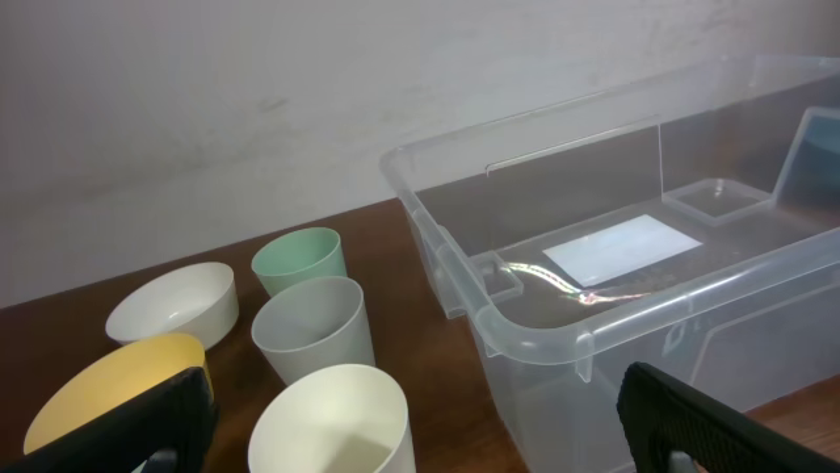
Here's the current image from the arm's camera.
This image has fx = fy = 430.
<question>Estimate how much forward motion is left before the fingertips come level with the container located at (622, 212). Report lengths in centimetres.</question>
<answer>Still 35.8 centimetres.</answer>
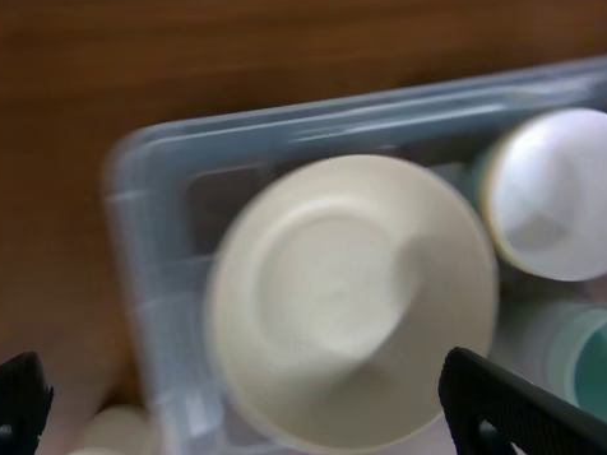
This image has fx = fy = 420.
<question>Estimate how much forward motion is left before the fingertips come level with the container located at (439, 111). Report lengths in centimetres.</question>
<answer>Still 18.0 centimetres.</answer>
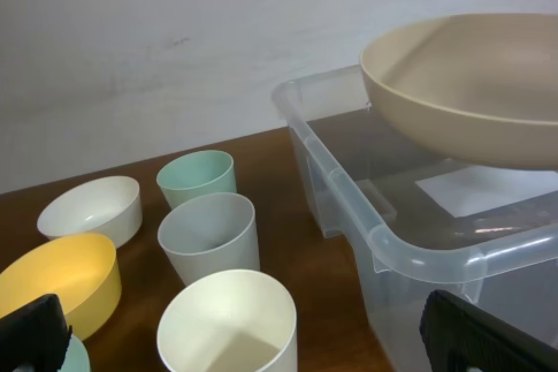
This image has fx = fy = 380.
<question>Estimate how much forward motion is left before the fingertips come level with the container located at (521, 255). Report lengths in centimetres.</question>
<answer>Still 3.9 centimetres.</answer>
